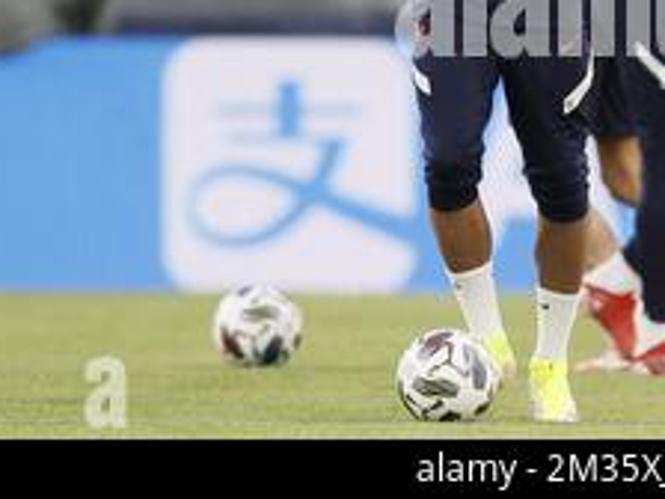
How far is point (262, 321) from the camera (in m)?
12.234
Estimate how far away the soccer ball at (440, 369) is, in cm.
1007.0
